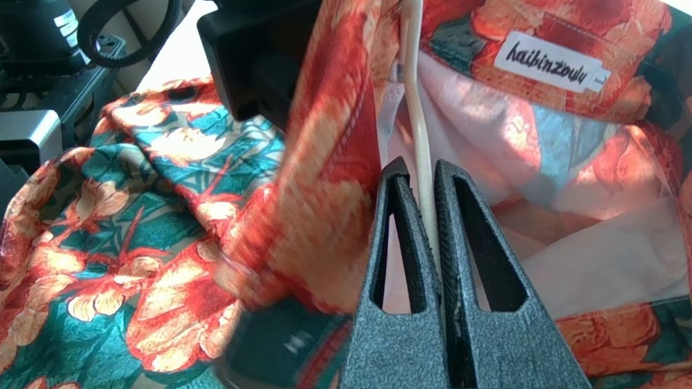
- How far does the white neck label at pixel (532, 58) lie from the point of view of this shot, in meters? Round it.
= 0.17
